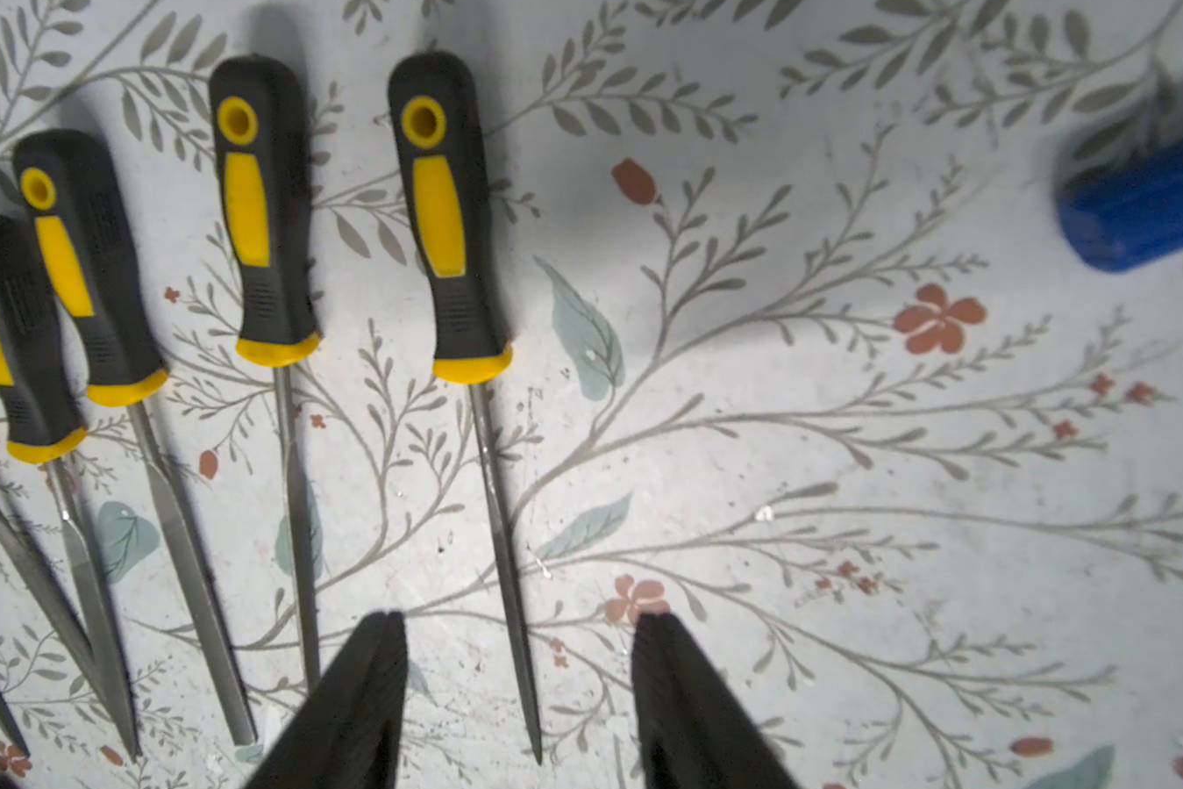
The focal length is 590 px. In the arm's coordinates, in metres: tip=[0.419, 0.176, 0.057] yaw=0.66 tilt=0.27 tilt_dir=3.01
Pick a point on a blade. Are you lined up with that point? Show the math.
Blade: at (477, 389)
Where the gripper would land: (569, 474)
Offset right in the image ≈ -0.020 m
Offset up in the image ≈ 0.022 m
Image right, in the arm's axes = (cos(yaw), sin(yaw)) = (cos(0.66), sin(0.66)) = (0.790, 0.613)
Image up, in the arm's axes = (-sin(yaw), cos(yaw)) = (-0.613, 0.790)
Move = offset right · image right + offset up · image up = -0.020 · (0.790, 0.613) + 0.022 · (-0.613, 0.790) = (-0.029, 0.005) m
New position = tip + move = (0.419, 0.176) + (-0.029, 0.005) = (0.390, 0.181) m
Distance to move = √((-0.029)² + 0.005²) = 0.029 m
Lined up (within 0.02 m)? 0.029 ≥ 0.02, so no
